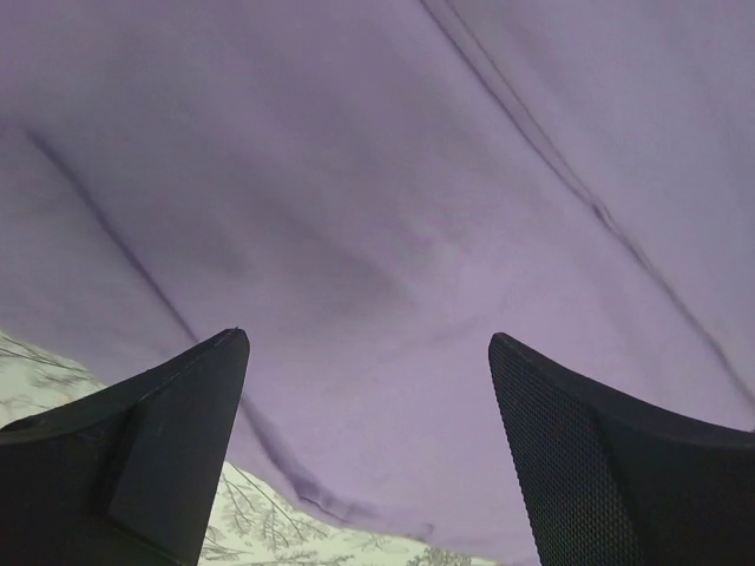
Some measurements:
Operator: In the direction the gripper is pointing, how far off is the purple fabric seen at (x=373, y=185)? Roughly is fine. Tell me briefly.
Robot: 0.05 metres.
